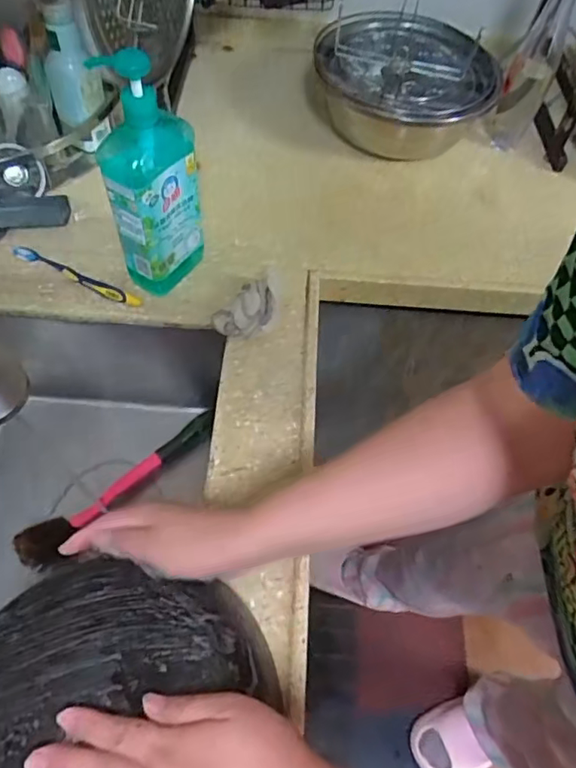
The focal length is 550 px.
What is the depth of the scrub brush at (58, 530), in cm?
75.6
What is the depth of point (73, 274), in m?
0.681
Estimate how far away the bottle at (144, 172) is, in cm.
59.9
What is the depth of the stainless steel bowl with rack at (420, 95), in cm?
87.6
